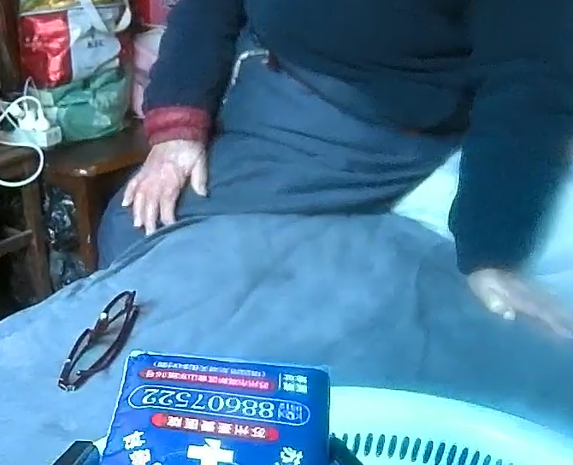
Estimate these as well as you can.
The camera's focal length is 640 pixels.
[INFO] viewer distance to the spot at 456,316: 0.732 metres.
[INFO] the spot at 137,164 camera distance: 1.565 metres.
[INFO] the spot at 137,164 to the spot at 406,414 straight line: 1.301 metres.
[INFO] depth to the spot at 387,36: 0.834 metres.
